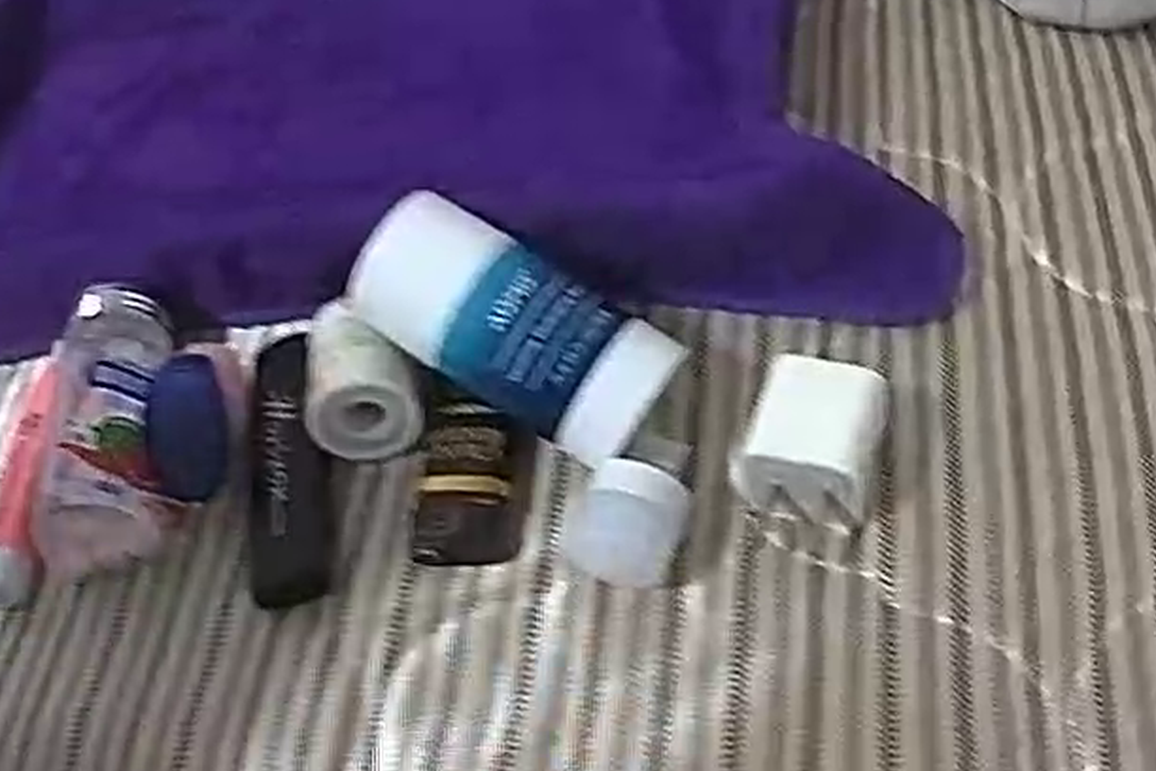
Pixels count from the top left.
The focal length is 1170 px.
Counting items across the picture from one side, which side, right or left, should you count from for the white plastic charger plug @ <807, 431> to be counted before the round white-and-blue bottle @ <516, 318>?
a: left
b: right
b
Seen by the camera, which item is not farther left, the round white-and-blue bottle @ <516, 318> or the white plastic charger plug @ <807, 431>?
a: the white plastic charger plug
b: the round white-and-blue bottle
a
